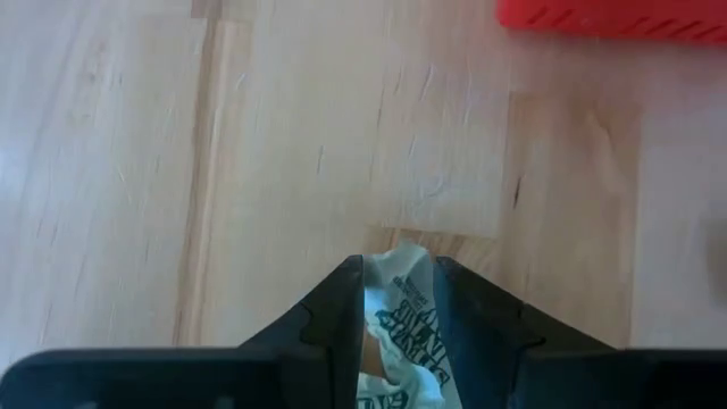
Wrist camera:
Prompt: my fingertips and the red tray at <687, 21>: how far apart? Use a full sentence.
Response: The red tray at <687, 21> lies roughly 106 millimetres from the fingertips.

